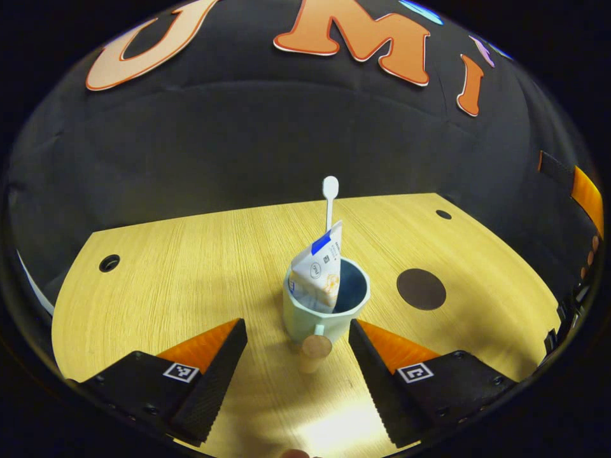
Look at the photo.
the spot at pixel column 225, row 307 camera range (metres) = 0.247
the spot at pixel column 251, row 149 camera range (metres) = 0.368
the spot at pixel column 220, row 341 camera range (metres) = 0.101
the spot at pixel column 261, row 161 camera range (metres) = 0.395
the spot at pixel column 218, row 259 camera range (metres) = 0.332
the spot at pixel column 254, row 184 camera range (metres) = 0.429
